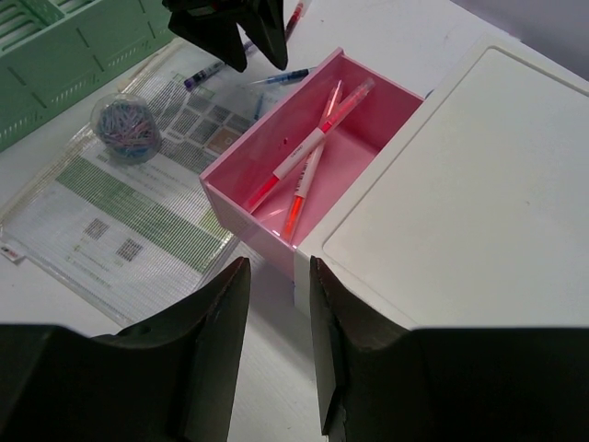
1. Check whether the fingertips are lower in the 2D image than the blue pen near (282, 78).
Yes.
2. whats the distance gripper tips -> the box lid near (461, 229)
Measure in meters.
0.118 meters, roughly.
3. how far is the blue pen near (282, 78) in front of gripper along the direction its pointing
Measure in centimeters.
34.7 centimeters from the fingertips.
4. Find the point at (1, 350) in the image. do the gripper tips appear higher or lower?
In the image, the gripper tips appear higher than the point at (1, 350).
